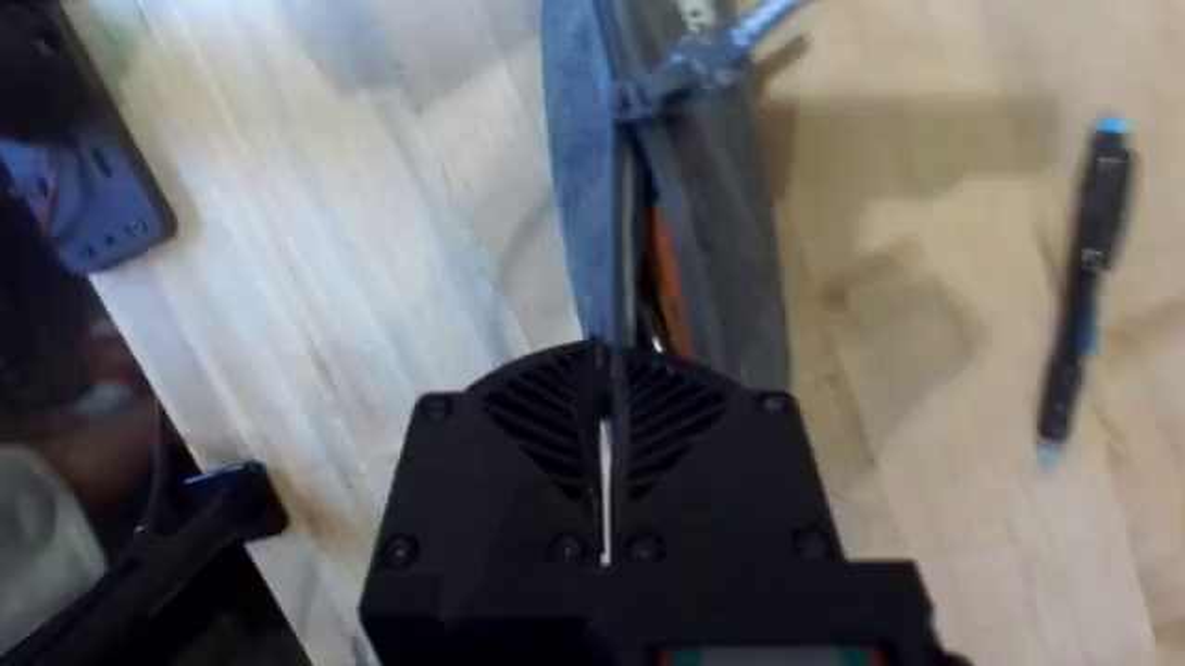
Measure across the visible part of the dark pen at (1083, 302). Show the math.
Physical span ~ 14.6 cm
Opposite edges: (1054, 461), (1118, 119)
Apparent span = sqrt((1118 - 1054)**2 + (461 - 119)**2) = 348 px
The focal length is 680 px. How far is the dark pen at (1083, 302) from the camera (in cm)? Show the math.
Depth = focal length * physical span / apparent span = 680 * 14.6 / 348 = 28.5 cm
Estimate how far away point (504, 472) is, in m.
0.13
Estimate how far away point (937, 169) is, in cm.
28.1
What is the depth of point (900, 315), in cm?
29.8
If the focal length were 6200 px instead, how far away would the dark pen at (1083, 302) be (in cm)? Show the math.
Depth = focal length * physical span / apparent span = 6200 * 14.6 / 348 = 260.1 cm
